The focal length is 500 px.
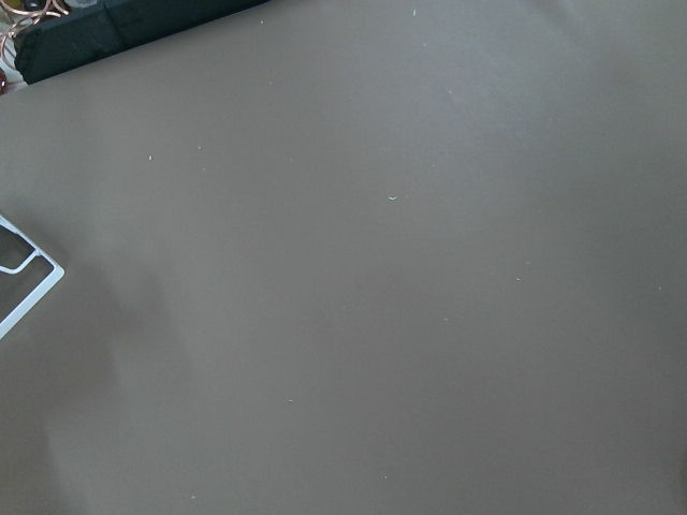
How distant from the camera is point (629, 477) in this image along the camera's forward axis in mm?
388

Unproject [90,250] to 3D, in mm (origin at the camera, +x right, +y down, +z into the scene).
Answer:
(-225, -9, 443)

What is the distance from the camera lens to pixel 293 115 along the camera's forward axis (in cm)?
48.7

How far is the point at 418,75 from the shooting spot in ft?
1.650

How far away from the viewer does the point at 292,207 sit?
0.457 meters

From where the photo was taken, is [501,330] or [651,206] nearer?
[501,330]

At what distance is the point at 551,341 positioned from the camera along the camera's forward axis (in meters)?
0.421

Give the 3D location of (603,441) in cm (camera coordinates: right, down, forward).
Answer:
(20.7, 14.4, 39.7)

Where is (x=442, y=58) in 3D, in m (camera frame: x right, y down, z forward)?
(0.101, -0.206, 0.510)

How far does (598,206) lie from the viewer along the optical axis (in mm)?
460

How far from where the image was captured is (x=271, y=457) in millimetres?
391

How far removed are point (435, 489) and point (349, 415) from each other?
0.086m

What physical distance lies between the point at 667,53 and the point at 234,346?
523 millimetres

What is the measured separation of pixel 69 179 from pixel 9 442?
23.1 centimetres

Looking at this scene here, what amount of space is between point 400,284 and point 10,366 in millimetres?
333

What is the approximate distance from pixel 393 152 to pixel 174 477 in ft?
1.104

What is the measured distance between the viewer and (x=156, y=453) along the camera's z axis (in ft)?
1.285

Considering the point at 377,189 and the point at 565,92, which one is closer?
the point at 377,189

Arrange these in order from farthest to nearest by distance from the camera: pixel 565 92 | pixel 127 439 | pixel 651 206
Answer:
pixel 565 92, pixel 651 206, pixel 127 439

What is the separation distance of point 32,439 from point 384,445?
0.915 feet

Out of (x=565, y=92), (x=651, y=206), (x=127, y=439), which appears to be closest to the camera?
(x=127, y=439)

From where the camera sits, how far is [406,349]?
1.372ft

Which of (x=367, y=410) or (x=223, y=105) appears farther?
(x=223, y=105)
